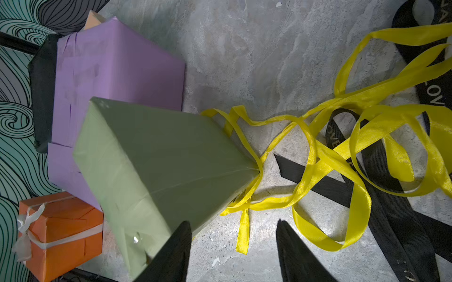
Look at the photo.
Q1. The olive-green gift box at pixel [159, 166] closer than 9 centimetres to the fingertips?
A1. yes

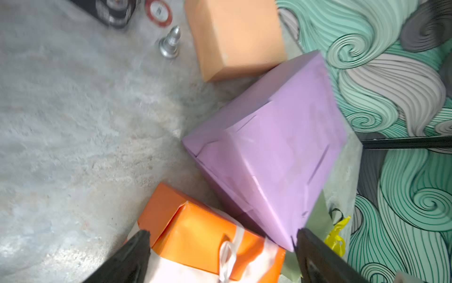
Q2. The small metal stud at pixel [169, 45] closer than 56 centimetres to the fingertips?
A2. yes

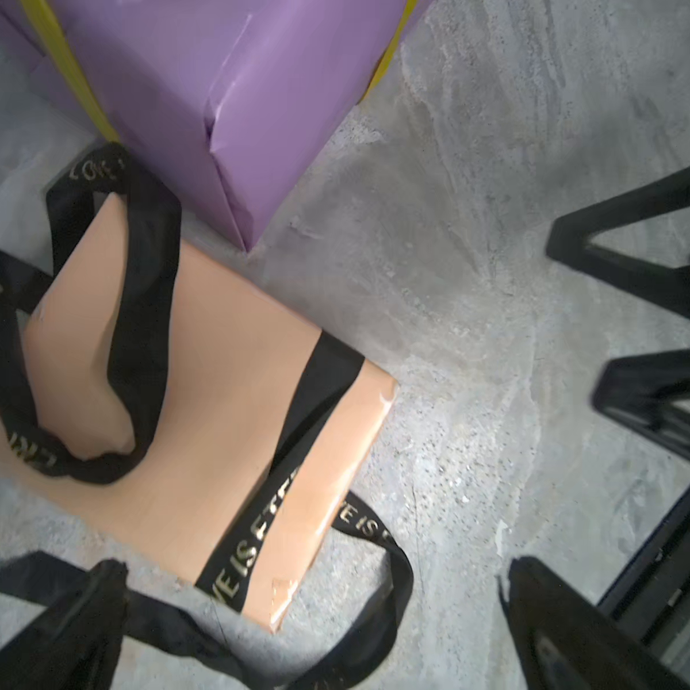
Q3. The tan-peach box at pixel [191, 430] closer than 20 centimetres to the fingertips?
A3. yes

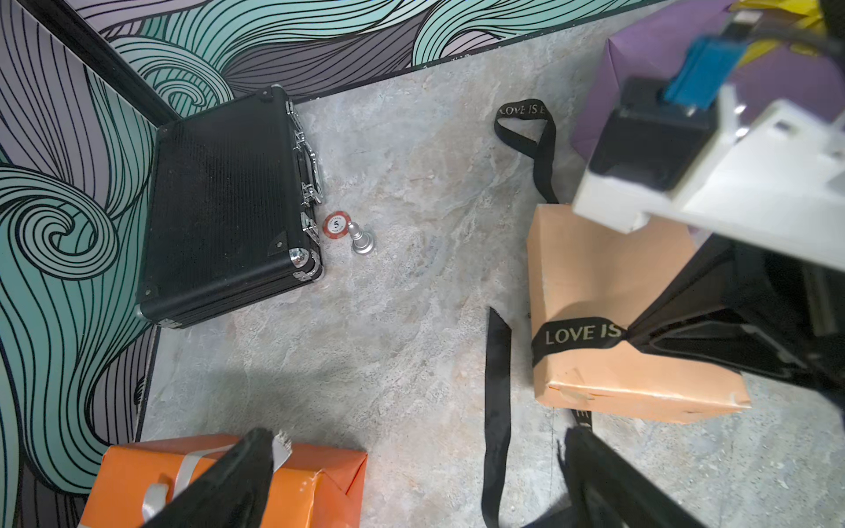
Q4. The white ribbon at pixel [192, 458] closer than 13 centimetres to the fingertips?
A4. no

